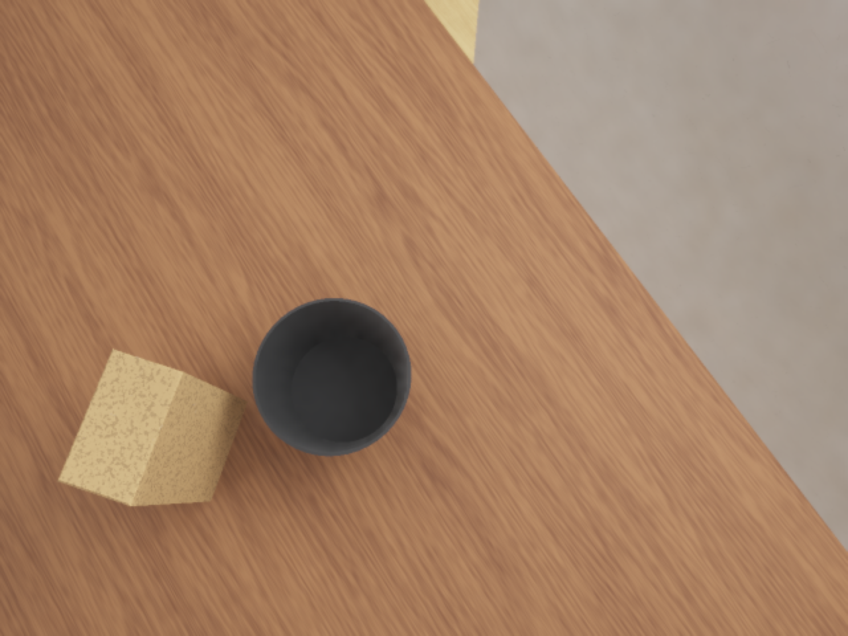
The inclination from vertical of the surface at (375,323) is 9 deg.
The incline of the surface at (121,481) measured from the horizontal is 0 deg.
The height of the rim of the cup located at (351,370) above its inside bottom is 4.5 cm.
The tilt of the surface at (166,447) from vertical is 0 deg.
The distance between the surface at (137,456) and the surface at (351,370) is 12.2 cm.
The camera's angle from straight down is 13 deg.
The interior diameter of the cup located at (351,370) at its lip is 6.7 cm.
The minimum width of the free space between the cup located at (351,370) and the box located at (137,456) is 1.5 cm.
